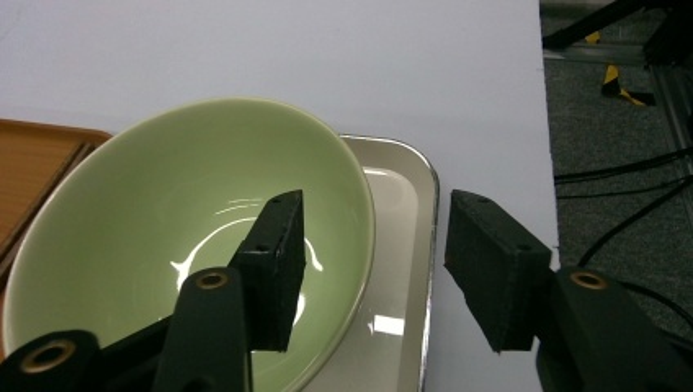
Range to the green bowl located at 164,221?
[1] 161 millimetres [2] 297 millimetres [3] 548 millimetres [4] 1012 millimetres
1
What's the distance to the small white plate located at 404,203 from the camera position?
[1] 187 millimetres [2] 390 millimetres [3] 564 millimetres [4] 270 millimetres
1
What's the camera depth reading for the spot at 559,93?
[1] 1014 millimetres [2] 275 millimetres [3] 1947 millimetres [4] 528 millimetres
1
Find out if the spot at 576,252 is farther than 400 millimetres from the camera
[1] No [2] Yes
2
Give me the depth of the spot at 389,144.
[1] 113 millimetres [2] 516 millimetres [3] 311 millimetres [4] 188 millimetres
4
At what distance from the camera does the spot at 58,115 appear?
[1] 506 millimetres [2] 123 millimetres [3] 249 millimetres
3
